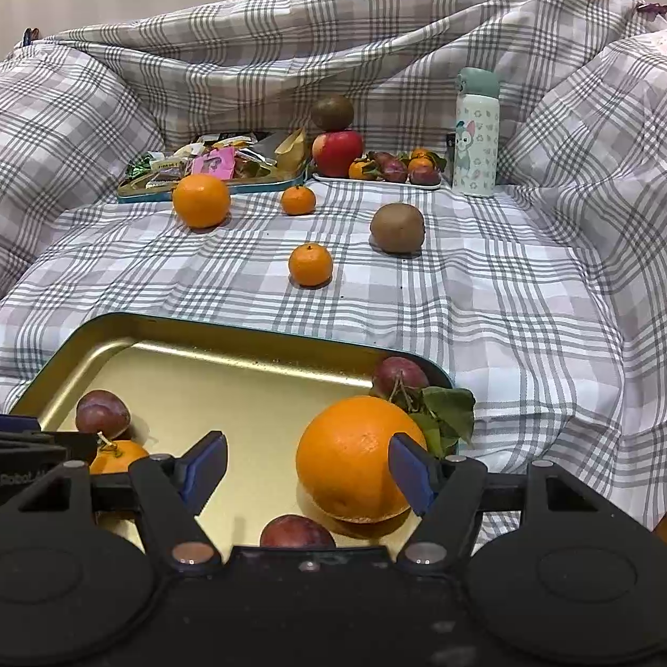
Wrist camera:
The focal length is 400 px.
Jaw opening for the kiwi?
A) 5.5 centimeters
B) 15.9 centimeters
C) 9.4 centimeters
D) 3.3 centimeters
A
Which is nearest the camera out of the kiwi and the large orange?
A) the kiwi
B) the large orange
B
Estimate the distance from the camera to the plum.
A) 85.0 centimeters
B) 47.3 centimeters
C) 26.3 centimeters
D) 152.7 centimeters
C
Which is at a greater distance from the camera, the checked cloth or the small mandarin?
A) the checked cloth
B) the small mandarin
A
